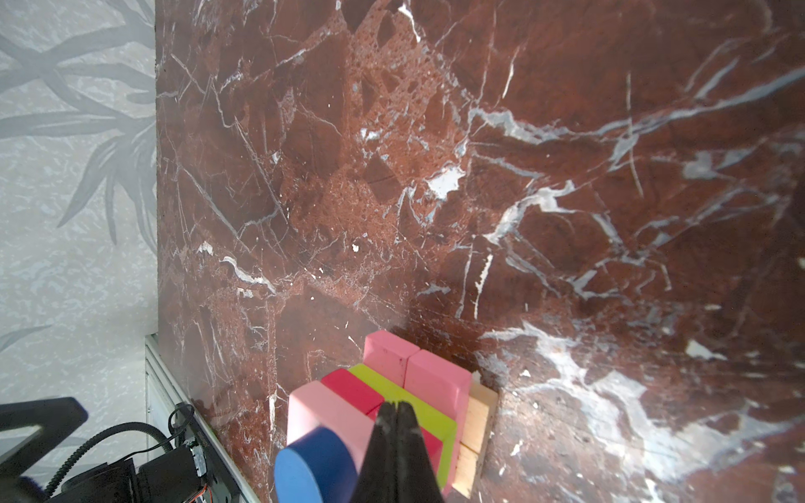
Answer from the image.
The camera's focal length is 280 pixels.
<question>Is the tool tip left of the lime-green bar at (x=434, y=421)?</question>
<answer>Yes.</answer>
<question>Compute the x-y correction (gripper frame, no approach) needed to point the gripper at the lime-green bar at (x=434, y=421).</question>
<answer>Right 2.0 centimeters, down 3.0 centimeters.</answer>
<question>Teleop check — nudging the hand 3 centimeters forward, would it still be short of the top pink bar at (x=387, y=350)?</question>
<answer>Yes.</answer>
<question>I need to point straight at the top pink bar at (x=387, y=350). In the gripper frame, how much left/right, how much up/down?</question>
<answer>Left 0.1 centimeters, down 2.2 centimeters.</answer>
